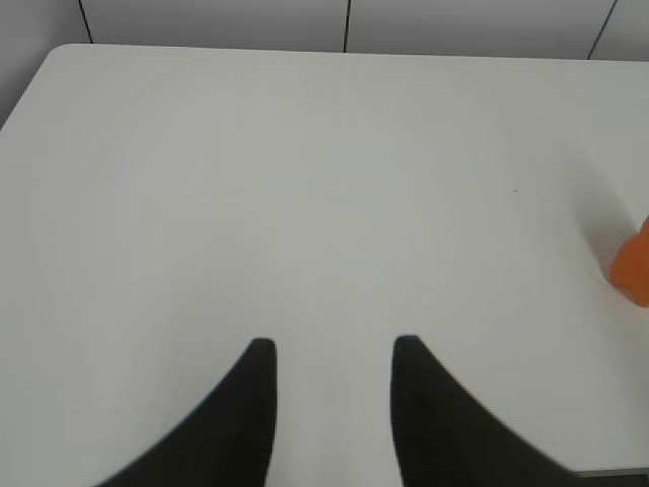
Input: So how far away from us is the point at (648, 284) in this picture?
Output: ~41.6cm
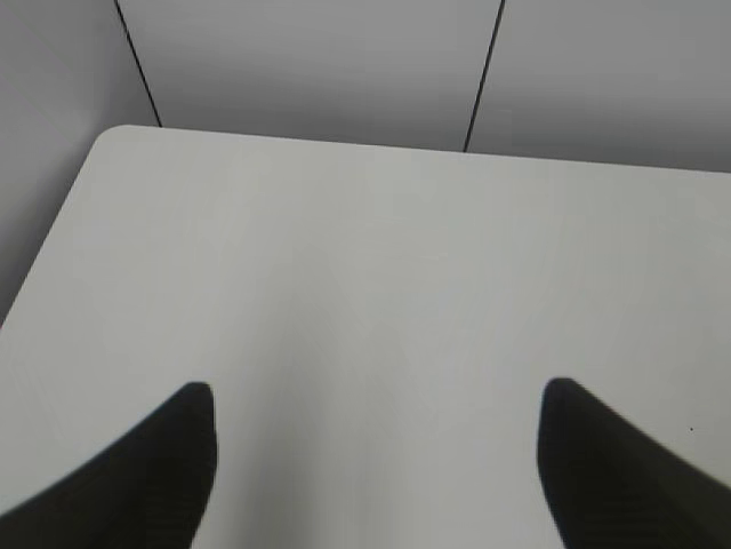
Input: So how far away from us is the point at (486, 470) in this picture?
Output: ~41.3cm
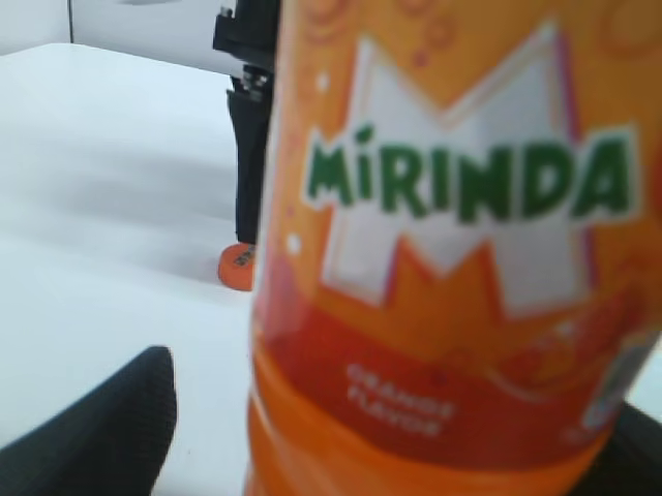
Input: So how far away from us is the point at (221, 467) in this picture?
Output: ~19.2cm
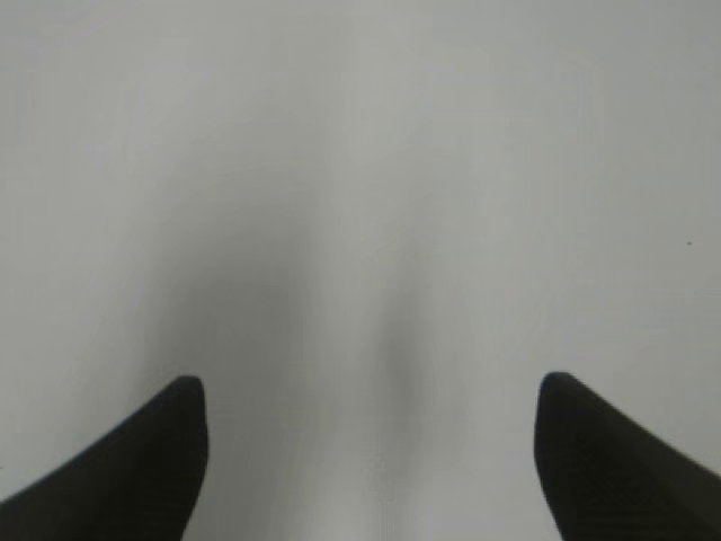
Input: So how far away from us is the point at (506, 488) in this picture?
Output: ~24.5cm
